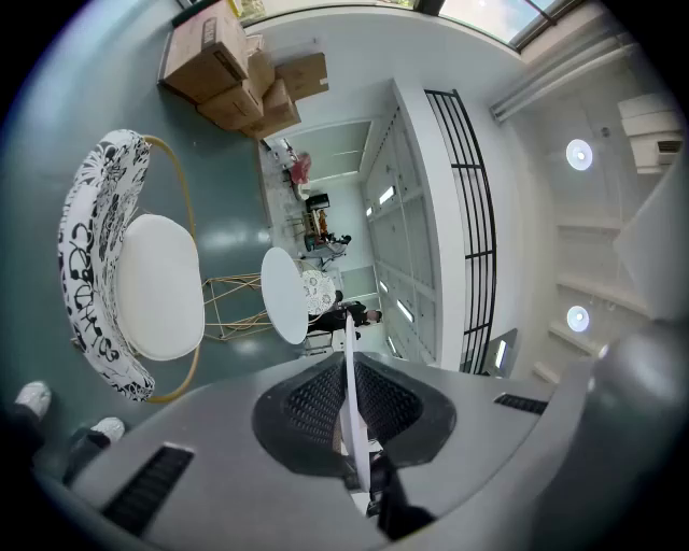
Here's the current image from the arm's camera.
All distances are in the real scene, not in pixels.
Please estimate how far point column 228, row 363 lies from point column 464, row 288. 307 cm
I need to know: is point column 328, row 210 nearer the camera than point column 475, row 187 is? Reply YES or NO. NO
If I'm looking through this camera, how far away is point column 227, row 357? 92 cm
